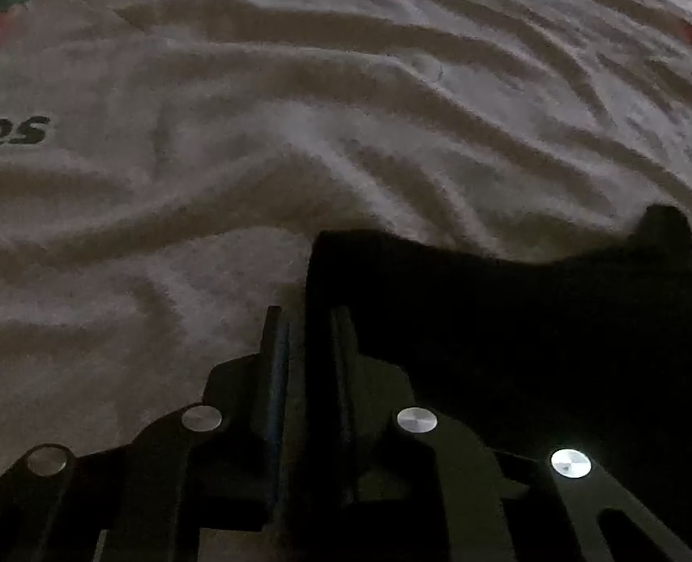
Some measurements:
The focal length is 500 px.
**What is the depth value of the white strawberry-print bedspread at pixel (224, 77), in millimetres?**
around 198 millimetres

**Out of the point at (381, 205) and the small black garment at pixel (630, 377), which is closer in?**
the small black garment at pixel (630, 377)

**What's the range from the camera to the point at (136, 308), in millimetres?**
around 143 millimetres

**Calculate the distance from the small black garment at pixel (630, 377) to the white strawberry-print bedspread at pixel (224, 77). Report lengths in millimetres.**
around 198 millimetres

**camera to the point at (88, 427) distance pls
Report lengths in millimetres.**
around 123 millimetres

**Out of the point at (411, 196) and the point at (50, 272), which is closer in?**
the point at (50, 272)

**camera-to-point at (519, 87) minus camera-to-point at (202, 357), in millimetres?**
around 104 millimetres

